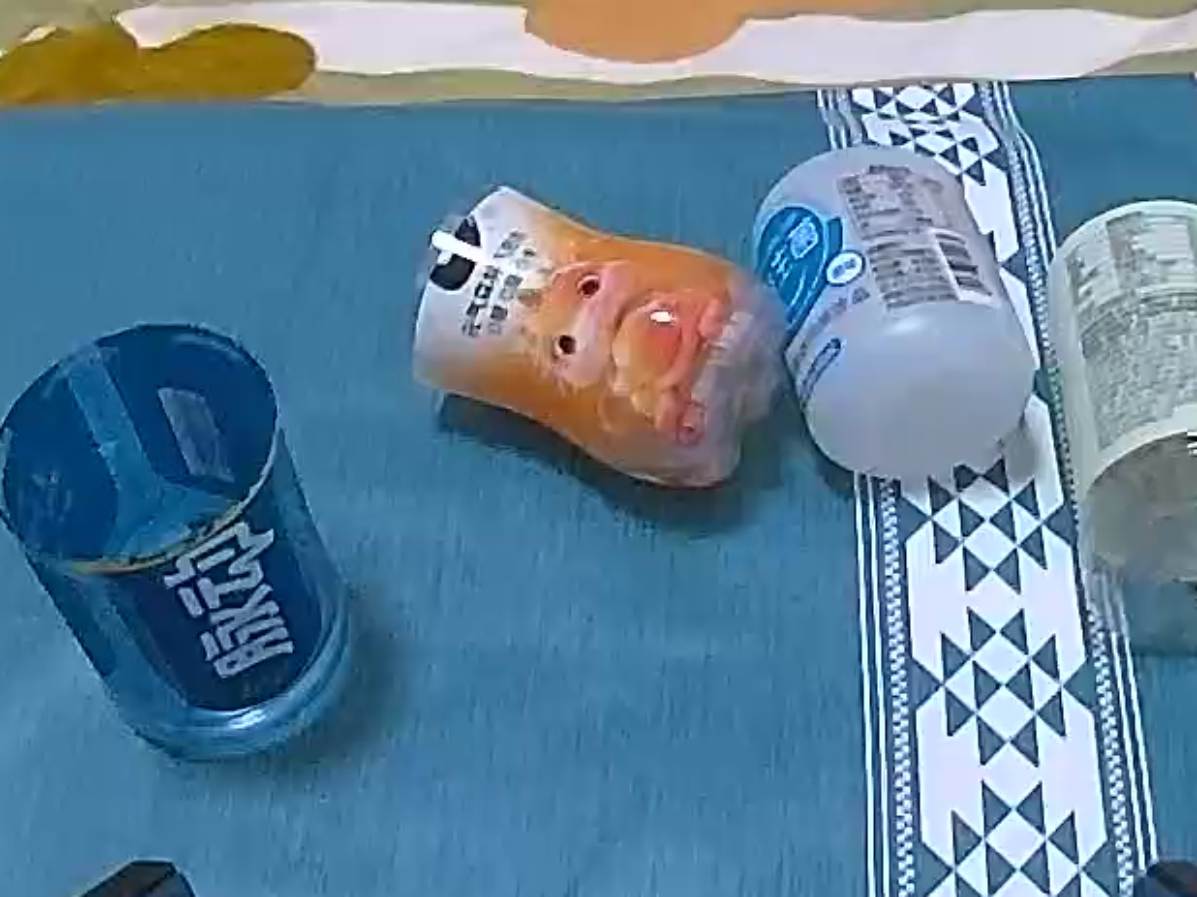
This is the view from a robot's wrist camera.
Operator: Before grasping, the arm should get the white-blue bottle at (891,314) into the image centre. Should the camera yaw right or left?
Robot: right
Operator: Moving from the white-blue bottle at (891,314) to the orange cup at (601,343), does the horizontal pixel coordinate increase?
Robot: no
